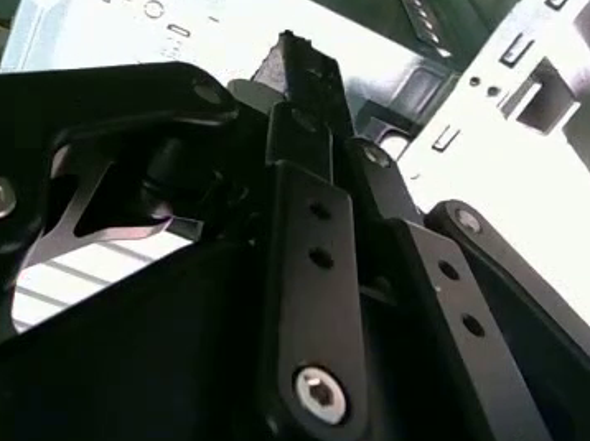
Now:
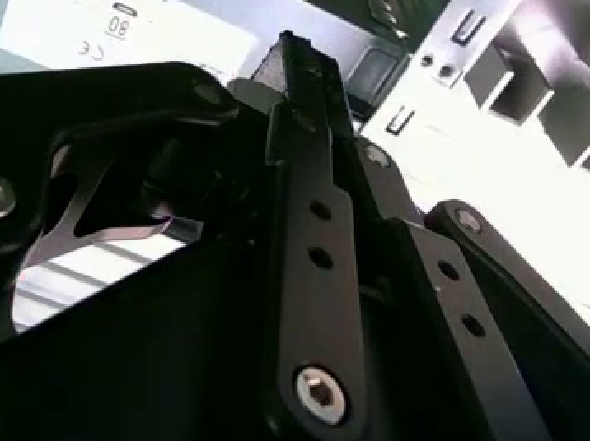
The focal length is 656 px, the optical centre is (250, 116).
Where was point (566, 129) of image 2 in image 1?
[589, 139]
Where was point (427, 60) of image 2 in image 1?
[475, 80]
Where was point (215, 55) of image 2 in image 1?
hidden
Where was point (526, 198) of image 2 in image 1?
[547, 206]
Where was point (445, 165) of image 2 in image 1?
[468, 173]
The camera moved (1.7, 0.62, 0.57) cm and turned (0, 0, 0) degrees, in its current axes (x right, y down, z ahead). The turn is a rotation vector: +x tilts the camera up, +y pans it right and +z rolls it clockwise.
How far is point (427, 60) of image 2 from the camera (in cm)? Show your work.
In image 1: (475, 80)
Lens distortion: small
Without the rotation = (475, 80) rotated by (0, 0, 0) degrees = (475, 80)
Shift in x = 475 − 427 = 48 px
Pixels from centre = 475 − 250 = 225 px
Depth = (focal length × move right − pixels from centre × move ahead) / shift = (656 × 1.7 − 225 × 0.57) / 48 = (1115.2 − 128.25) / 48 = 986.95 / 48 = 20.6 cm
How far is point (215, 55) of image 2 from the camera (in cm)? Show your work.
In image 1: hidden, so can't triangulate
Estimated depth ≈ 22.0 cm
